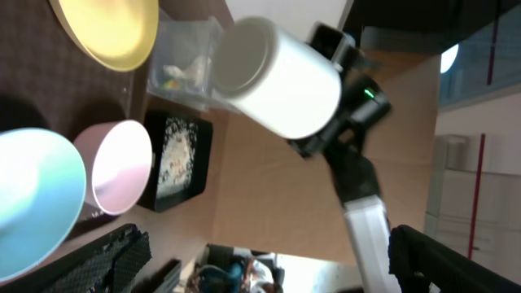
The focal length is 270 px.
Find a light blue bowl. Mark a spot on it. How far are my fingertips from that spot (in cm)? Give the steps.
Where the fingertips would meet: pixel (259, 240), depth: about 9.5 cm
Light blue bowl: pixel (42, 169), depth: about 25.7 cm
Forward = object depth - fingertip depth = 25.7 - 9.5 = 16.2 cm
Right of the fingertips: about -21.5 cm
Down from the fingertips: about -1.1 cm
Straight-line distance = sqrt(forward^2 + right^2 + down^2) = sqrt(16.2^2 + (-21.5)^2 + (-1.1)^2) = 26.9 cm
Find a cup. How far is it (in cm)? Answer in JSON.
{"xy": [112, 145], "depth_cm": 35.9}
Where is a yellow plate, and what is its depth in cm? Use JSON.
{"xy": [109, 25], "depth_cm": 33.7}
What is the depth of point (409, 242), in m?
0.08
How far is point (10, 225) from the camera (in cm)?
24.2
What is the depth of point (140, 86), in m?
0.42
